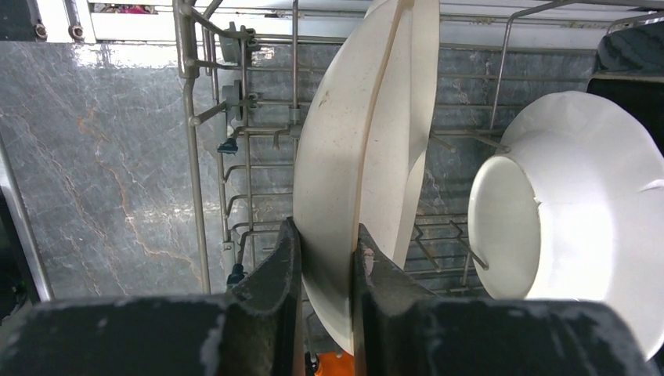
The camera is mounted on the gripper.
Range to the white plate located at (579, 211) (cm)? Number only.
20.1
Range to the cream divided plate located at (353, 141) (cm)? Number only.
11.1
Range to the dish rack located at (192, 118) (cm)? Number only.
17.9
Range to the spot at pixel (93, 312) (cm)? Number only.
3.3
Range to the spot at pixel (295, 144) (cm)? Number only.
34.5
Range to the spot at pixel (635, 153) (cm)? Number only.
19.1
